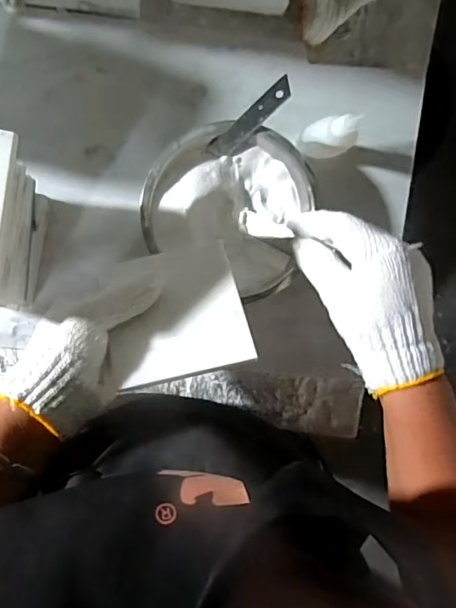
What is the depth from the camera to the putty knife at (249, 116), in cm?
39.5
